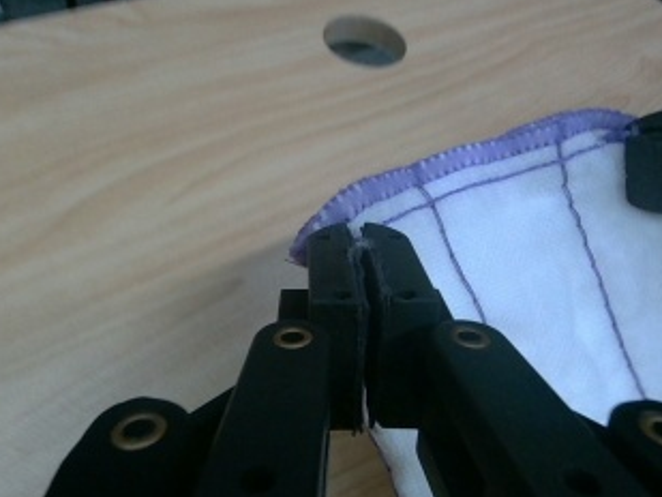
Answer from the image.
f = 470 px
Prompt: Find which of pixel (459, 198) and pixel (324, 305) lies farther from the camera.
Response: pixel (459, 198)

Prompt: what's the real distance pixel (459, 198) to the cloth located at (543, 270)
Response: ~0.031m

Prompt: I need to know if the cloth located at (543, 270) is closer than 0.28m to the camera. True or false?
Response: true

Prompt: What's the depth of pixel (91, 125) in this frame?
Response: ~0.207m

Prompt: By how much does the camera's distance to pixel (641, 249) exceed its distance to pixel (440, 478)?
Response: ~0.059m

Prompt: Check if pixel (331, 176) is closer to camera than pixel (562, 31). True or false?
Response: true

